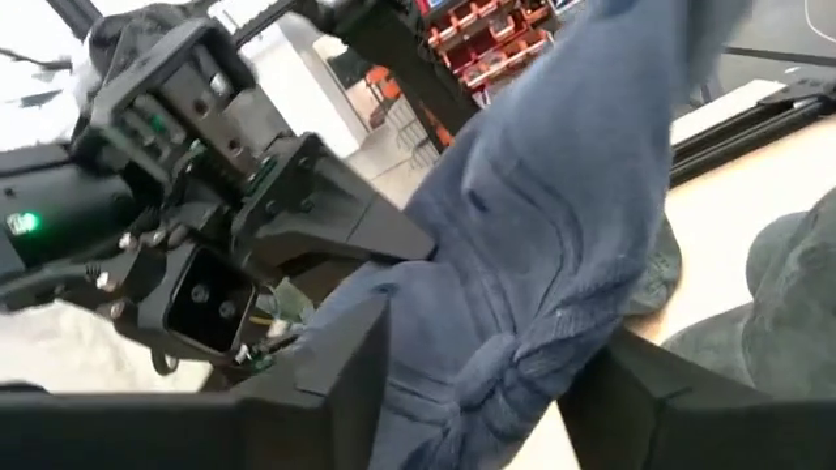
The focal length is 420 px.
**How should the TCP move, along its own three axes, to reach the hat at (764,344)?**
Right 7.6 in, down 3.6 in and forward 4.5 in

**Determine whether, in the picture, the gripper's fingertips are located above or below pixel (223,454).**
Above

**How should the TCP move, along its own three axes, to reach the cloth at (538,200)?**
Right 0.8 in, up 1.0 in and forward 0.4 in

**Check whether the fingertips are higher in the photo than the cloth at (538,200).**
No

